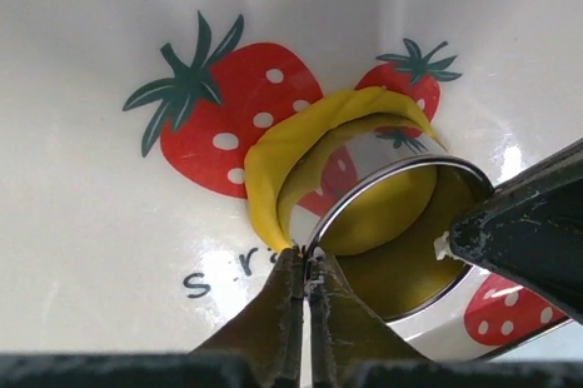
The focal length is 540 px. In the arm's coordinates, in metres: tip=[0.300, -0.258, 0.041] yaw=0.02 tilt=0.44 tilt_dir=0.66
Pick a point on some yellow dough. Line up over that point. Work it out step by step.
Yellow dough: at (349, 113)
Spot straight below the gripper: (291, 227)
Gap right in the image ~ 0.022 m
Gap up in the image ~ 0.030 m
Image right, in the arm's axes = (cos(yaw), sin(yaw)) = (cos(0.02), sin(0.02)) = (1.000, 0.020)
Image up, in the arm's axes = (-sin(yaw), cos(yaw)) = (-0.020, 1.000)
Move = gap right * image right + gap up * image up = 0.022 * (1.000, 0.020) + 0.030 * (-0.020, 1.000) = (0.021, 0.030) m
Goal = tip + move = (0.300, -0.258) + (0.021, 0.030) = (0.321, -0.228) m
Distance to move = sqrt(0.021**2 + 0.030**2) = 0.037 m
Lined up to begin with (within 0.02 m)? 0.037 >= 0.02, so no
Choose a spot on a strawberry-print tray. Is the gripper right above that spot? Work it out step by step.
Strawberry-print tray: at (51, 46)
Spot straight below the gripper: (291, 227)
Gap right in the image ~ -0.051 m
Gap up in the image ~ 0.059 m
Image right, in the arm's axes = (cos(yaw), sin(yaw)) = (cos(0.02), sin(0.02)) = (1.000, 0.020)
Image up, in the arm's axes = (-sin(yaw), cos(yaw)) = (-0.020, 1.000)
Move = gap right * image right + gap up * image up = -0.051 * (1.000, 0.020) + 0.059 * (-0.020, 1.000) = (-0.052, 0.058) m
Goal = tip + move = (0.300, -0.258) + (-0.052, 0.058) = (0.248, -0.200) m
Distance to move = sqrt((-0.052)**2 + 0.058**2) = 0.078 m
Lined up (within 0.02 m)? 0.078 >= 0.02, so no
